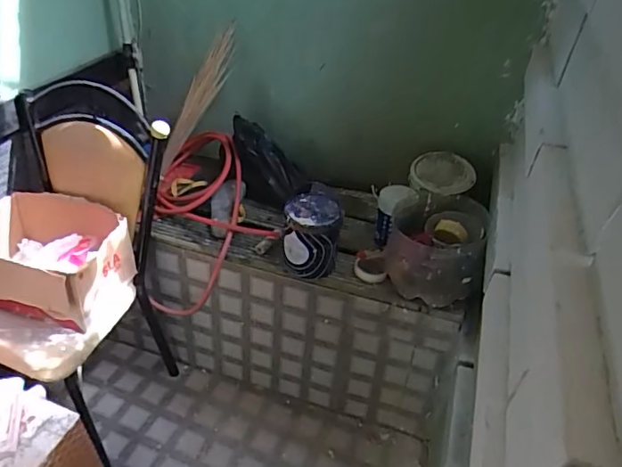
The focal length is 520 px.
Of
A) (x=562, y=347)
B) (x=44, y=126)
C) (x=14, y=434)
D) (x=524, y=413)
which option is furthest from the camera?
(x=44, y=126)

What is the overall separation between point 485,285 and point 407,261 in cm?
20.9

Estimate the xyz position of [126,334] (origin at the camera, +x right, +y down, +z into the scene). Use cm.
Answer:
(-61.2, 33.7, 174.0)

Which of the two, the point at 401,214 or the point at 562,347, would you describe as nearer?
the point at 562,347

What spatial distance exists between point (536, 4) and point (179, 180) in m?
1.085

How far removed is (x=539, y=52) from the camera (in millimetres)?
1223

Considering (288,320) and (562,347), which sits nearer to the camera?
(562,347)

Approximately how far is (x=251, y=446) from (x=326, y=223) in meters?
0.743

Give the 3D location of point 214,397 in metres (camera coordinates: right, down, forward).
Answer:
(-0.317, 0.539, 1.714)

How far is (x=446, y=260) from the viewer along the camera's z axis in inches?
46.76

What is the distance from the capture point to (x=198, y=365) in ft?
5.744

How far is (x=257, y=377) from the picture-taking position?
1.681m

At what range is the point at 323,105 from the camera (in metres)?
1.498

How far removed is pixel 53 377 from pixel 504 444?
3.119ft

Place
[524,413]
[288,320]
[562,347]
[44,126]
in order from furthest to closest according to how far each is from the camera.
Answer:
[288,320] > [44,126] > [524,413] > [562,347]

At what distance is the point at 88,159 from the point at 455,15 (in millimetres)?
962

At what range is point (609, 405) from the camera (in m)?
0.457

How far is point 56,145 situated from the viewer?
51.48 inches

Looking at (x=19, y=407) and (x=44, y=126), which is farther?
(x=44, y=126)

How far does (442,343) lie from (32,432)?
95.5 cm

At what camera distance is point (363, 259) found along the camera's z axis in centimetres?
139.5

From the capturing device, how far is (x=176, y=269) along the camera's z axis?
59.90 inches

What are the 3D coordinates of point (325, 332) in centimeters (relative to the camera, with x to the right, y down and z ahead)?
(4.2, 28.1, 147.7)
